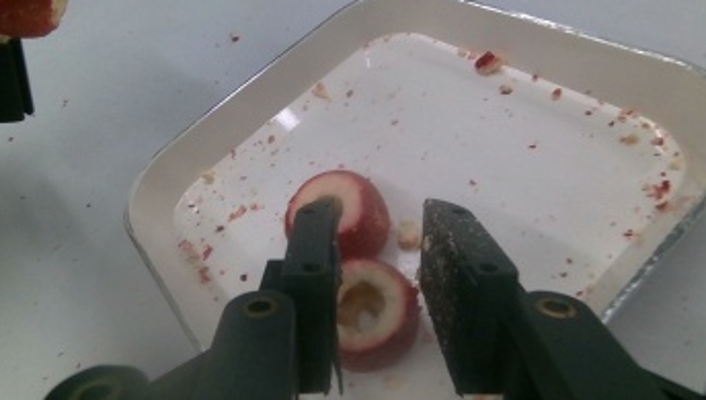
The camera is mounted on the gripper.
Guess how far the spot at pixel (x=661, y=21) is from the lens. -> 163 millimeters
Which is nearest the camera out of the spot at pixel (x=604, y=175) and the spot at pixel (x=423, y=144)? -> The spot at pixel (x=604, y=175)
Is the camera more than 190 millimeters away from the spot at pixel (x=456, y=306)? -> Nope
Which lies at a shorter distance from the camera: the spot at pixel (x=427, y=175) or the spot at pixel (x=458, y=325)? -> The spot at pixel (x=458, y=325)
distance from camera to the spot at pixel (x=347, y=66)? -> 196 millimeters
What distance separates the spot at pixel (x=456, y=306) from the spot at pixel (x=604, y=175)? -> 81 millimeters
